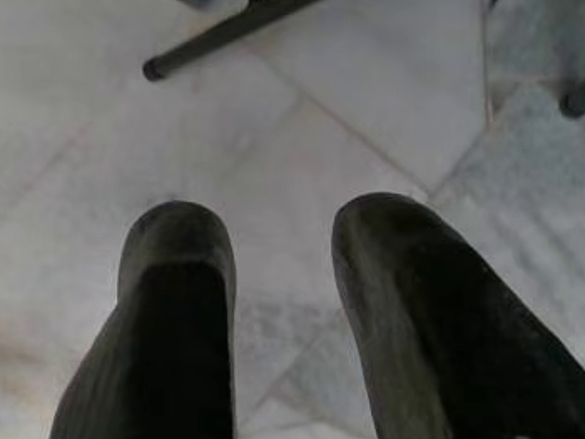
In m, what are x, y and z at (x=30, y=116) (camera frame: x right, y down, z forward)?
(-0.264, -0.104, 0.652)

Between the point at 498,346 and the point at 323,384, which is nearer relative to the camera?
the point at 498,346

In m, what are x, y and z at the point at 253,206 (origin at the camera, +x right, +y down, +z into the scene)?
(-0.040, -0.013, 0.672)

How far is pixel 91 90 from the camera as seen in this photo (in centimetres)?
65.9

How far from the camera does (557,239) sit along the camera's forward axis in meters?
0.707

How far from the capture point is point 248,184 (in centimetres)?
67.2

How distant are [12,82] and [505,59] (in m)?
0.501

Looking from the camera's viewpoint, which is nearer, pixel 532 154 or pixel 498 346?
pixel 498 346

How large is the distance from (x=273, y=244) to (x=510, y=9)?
342 mm

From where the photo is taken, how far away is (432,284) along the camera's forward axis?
2.97 inches

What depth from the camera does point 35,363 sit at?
635 mm

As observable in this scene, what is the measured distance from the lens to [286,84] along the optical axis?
68.2cm

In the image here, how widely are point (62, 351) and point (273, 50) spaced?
14.38 inches

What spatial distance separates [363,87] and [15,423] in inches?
18.76

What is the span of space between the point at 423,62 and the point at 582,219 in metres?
0.220

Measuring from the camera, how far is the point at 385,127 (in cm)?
69.3

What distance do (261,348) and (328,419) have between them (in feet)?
0.306

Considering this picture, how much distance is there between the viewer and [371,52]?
695 millimetres

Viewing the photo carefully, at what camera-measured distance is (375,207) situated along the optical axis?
0.321ft

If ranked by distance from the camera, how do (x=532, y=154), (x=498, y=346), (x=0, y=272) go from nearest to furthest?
(x=498, y=346) < (x=0, y=272) < (x=532, y=154)

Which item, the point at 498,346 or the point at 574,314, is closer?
the point at 498,346

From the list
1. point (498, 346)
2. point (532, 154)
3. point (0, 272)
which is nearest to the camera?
point (498, 346)

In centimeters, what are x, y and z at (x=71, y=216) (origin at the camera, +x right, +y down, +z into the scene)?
(-22.0, -0.3, 65.0)
